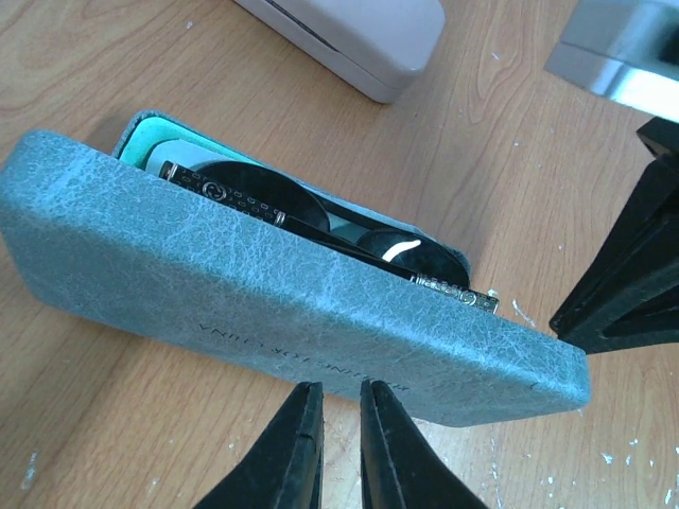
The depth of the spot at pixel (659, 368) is 10.8 inches.
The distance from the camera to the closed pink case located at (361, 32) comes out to 8.0 inches.
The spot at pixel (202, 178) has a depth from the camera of 5.6 inches.
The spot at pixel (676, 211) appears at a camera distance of 5.6 inches.
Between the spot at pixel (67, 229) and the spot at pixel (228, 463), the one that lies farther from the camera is the spot at pixel (228, 463).
